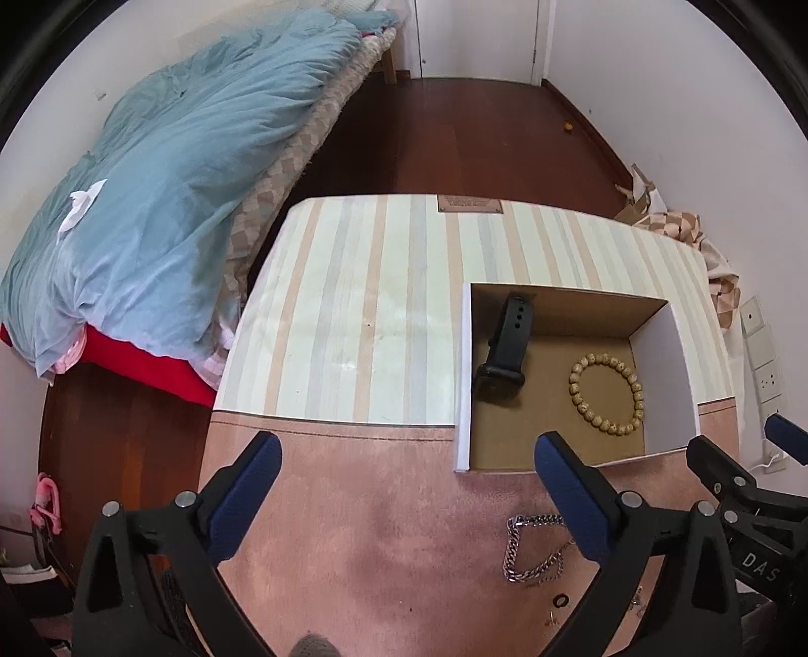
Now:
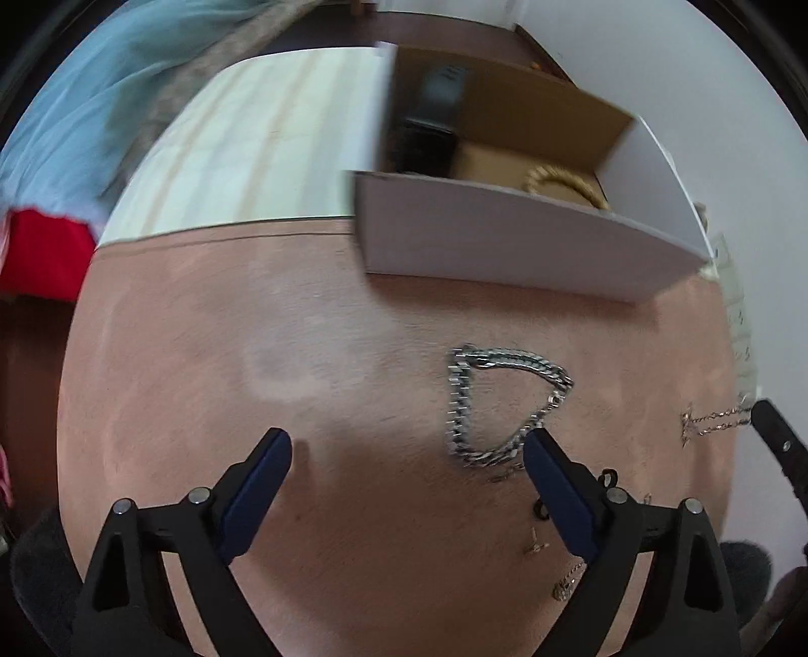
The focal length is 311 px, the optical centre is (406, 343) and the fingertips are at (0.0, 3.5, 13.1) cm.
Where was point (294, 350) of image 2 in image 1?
[407, 523]
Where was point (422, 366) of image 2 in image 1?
[490, 528]
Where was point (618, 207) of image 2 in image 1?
[642, 377]
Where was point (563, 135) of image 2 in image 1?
[604, 323]
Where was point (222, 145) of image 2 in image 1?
[322, 333]
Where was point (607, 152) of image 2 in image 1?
[640, 326]
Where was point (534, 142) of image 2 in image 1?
[580, 329]
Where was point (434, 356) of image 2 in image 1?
[498, 521]
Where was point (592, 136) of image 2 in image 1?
[628, 317]
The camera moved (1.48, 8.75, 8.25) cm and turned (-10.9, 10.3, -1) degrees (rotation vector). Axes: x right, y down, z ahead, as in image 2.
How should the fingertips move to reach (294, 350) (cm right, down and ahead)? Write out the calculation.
In image 1: (407, 523)
Lens distortion: too large to triangulate
Depth by eye ≈ 13.8 cm
Right of the camera ≈ -5.2 cm
Down from the camera ≈ 0.4 cm
From the fingertips = (right, down, depth) − fingertips = (-5.2, 0.4, 13.8) − (0.0, 3.5, 13.1) = (-5.2, -3.1, 0.7) cm
Between the fingers? no
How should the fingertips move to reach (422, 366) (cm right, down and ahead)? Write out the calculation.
In image 1: (490, 528)
Lens distortion: too large to triangulate
Depth by eye ≈ 14.2 cm
Right of the camera = (x − centre x) × depth ÷ focal length = (422 − 406) × 14.2 ÷ 311 = 0.7 cm
Down from the camera = (y − centre y) × depth ÷ focal length = (366 − 343) × 14.2 ÷ 311 = 1.1 cm
From the fingertips = (right, down, depth) − fingertips = (0.7, 1.1, 14.2) − (0.0, 3.5, 13.1) = (0.7, -2.4, 1.1) cm
Between the fingers? no
